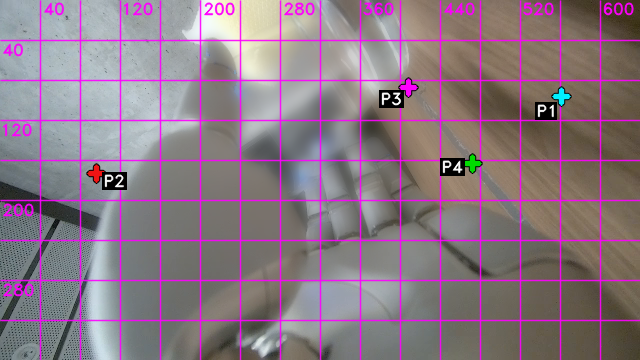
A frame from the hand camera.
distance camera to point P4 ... 25 cm
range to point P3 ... 36 cm
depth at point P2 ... 102 cm
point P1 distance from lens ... 13 cm
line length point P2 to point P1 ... 145 cm
